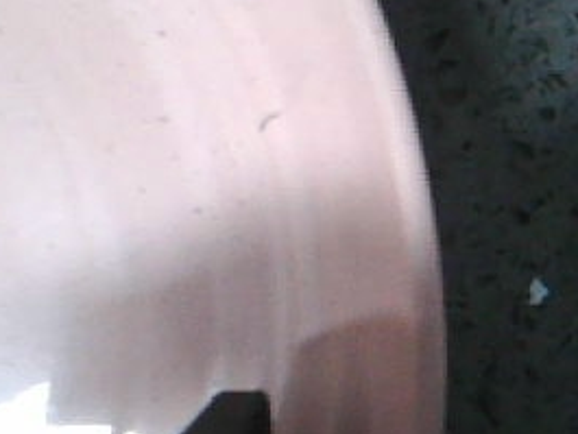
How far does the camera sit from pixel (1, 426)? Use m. 0.139
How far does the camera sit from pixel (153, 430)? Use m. 0.133
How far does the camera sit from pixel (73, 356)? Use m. 0.135
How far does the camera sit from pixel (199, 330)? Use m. 0.130
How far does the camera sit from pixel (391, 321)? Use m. 0.113
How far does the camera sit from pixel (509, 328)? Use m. 0.128
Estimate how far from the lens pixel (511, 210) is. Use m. 0.126
